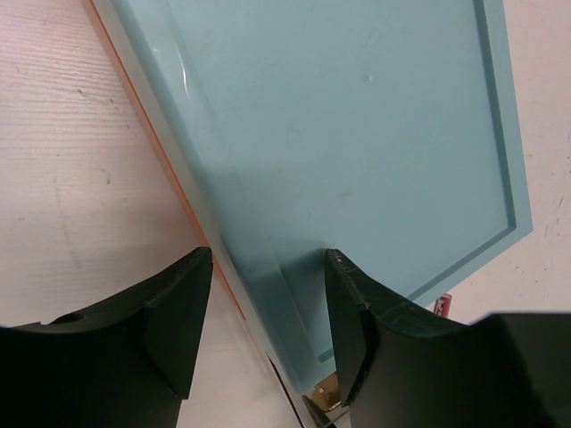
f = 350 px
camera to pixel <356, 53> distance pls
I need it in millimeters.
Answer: It's 138 millimeters away.
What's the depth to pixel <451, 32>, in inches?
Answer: Approximately 6.1 inches.
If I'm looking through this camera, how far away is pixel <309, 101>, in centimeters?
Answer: 13.4 centimeters.
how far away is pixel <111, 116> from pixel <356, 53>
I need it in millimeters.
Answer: Approximately 174 millimeters.
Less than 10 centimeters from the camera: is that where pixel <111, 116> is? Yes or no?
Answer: No.
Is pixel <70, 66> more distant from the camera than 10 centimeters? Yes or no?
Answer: Yes.
